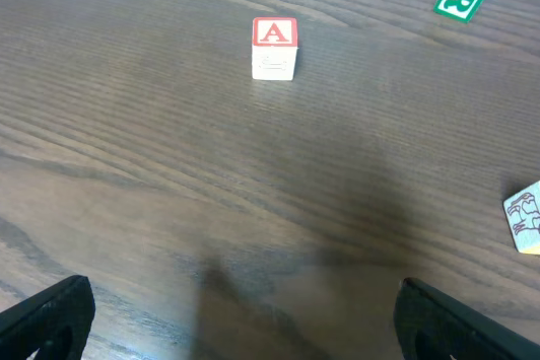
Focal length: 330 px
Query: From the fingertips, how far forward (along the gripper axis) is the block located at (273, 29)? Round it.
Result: 0.17 metres
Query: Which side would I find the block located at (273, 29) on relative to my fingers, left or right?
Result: right
